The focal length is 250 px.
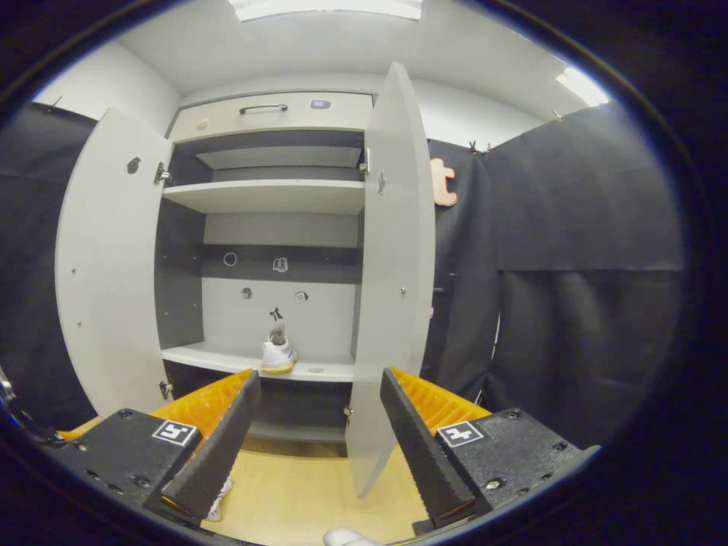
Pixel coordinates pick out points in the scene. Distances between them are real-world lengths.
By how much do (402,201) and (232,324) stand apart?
0.687 m

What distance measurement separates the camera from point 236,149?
1.655 feet

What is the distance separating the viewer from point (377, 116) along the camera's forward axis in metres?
0.345

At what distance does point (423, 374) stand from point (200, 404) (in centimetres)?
112.8

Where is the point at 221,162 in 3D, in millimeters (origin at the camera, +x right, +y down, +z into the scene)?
(-423, -399, 582)

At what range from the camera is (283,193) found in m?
0.498

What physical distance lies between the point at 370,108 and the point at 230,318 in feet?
2.630

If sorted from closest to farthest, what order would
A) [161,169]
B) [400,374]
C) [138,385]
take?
[400,374], [138,385], [161,169]

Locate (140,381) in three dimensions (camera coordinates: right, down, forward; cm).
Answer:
(-45.3, 26.4, 29.2)

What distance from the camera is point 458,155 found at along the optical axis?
3.614 ft

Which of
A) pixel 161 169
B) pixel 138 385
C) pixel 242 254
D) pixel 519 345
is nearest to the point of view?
pixel 138 385

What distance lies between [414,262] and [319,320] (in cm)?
56.9

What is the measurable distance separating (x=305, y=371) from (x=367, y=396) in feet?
0.656

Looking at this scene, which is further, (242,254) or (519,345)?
(519,345)

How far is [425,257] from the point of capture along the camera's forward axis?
0.208 metres

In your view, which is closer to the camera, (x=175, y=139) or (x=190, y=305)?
(x=175, y=139)

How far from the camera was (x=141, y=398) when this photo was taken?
27.7cm

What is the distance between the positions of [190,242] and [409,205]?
632 millimetres

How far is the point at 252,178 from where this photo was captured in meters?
0.676

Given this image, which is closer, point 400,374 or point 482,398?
point 400,374

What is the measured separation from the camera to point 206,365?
421mm

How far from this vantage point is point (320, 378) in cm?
46.8

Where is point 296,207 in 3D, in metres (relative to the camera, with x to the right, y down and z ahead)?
(-0.180, -0.208, 0.630)
